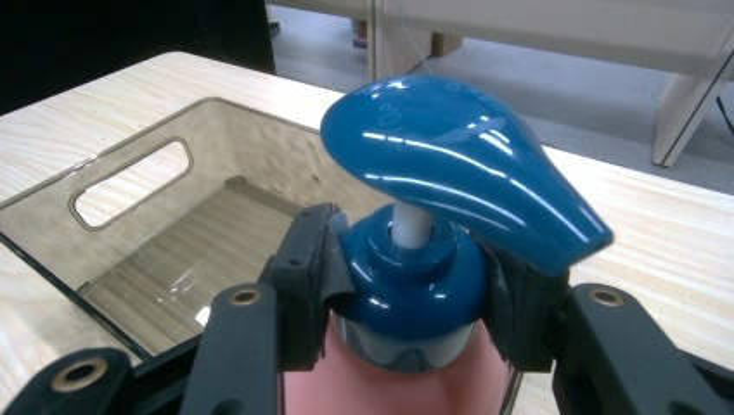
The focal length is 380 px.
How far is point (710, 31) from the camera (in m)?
1.066
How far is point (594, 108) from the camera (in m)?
1.653
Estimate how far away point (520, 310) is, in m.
0.071
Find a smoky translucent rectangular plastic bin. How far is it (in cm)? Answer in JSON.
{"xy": [151, 229], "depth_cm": 27.8}
